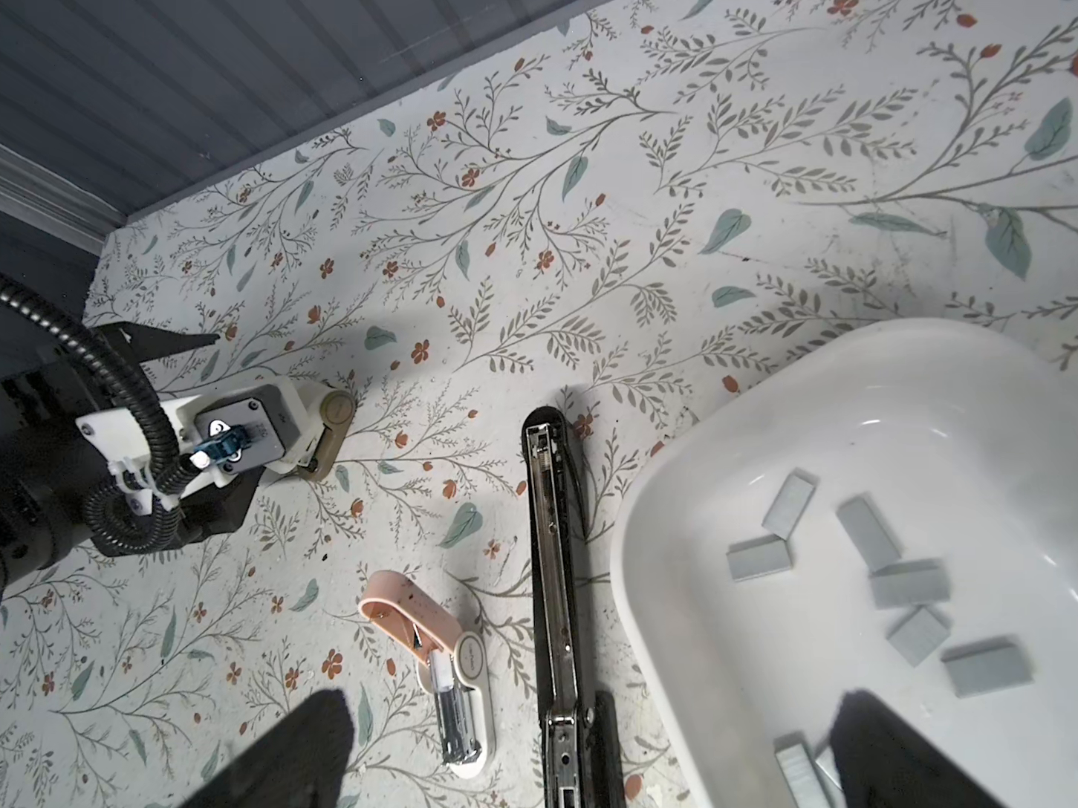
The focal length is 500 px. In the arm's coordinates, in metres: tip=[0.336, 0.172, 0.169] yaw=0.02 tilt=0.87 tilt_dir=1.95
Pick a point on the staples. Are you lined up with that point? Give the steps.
Staples: at (907, 581)
Spot straight below the gripper: (714, 660)
Error right in the picture ≈ 0.081 m
Error up in the picture ≈ 0.028 m
Picture right, in the arm's axes = (cos(yaw), sin(yaw)) = (cos(0.02), sin(0.02)) = (1.000, 0.020)
Picture up, in the arm's axes = (-sin(yaw), cos(yaw)) = (-0.020, 1.000)
Move = error right × picture right + error up × picture up = 0.081 × (1.000, 0.020) + 0.028 × (-0.020, 1.000) = (0.080, 0.030) m
New position = tip + move = (0.336, 0.172) + (0.080, 0.030) = (0.416, 0.202) m
Length of the move = √(0.080² + 0.030²) = 0.085 m
Lined up (within 0.02 m)? 0.085 ≥ 0.02, so no
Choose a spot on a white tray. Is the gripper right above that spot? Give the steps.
White tray: at (1063, 477)
Spot straight below the gripper: (714, 660)
Error right in the picture ≈ 0.128 m
Error up in the picture ≈ 0.057 m
Picture right, in the arm's axes = (cos(yaw), sin(yaw)) = (cos(0.02), sin(0.02)) = (1.000, 0.020)
Picture up, in the arm's axes = (-sin(yaw), cos(yaw)) = (-0.020, 1.000)
Move = error right × picture right + error up × picture up = 0.128 × (1.000, 0.020) + 0.057 × (-0.020, 1.000) = (0.127, 0.060) m
New position = tip + move = (0.336, 0.172) + (0.127, 0.060) = (0.463, 0.232) m
Length of the move = √(0.127² + 0.060²) = 0.140 m
Lined up (within 0.02 m)? 0.140 ≥ 0.02, so no
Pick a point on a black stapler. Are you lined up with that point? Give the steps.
Black stapler: at (550, 555)
Spot straight below the gripper: (714, 660)
Error right in the picture ≈ -0.075 m
Error up in the picture ≈ 0.045 m
Picture right, in the arm's axes = (cos(yaw), sin(yaw)) = (cos(0.02), sin(0.02)) = (1.000, 0.020)
Picture up, in the arm's axes = (-sin(yaw), cos(yaw)) = (-0.020, 1.000)
Move = error right × picture right + error up × picture up = -0.075 × (1.000, 0.020) + 0.045 × (-0.020, 1.000) = (-0.076, 0.043) m
New position = tip + move = (0.336, 0.172) + (-0.076, 0.043) = (0.260, 0.215) m
Length of the move = √((-0.076)² + 0.043²) = 0.087 m
Lined up (within 0.02 m)? 0.087 ≥ 0.02, so no
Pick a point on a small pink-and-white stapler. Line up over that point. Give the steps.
Small pink-and-white stapler: at (446, 670)
Spot straight below the gripper: (714, 660)
Error right in the picture ≈ -0.141 m
Error up in the picture ≈ -0.007 m
Picture right, in the arm's axes = (cos(yaw), sin(yaw)) = (cos(0.02), sin(0.02)) = (1.000, 0.020)
Picture up, in the arm's axes = (-sin(yaw), cos(yaw)) = (-0.020, 1.000)
Move = error right × picture right + error up × picture up = -0.141 × (1.000, 0.020) + (-0.007) × (-0.020, 1.000) = (-0.141, -0.010) m
New position = tip + move = (0.336, 0.172) + (-0.141, -0.010) = (0.195, 0.162) m
Length of the move = √((-0.141)² + (-0.010)²) = 0.141 m
Lined up before the move (within 0.02 m)? 0.141 ≥ 0.02, so no
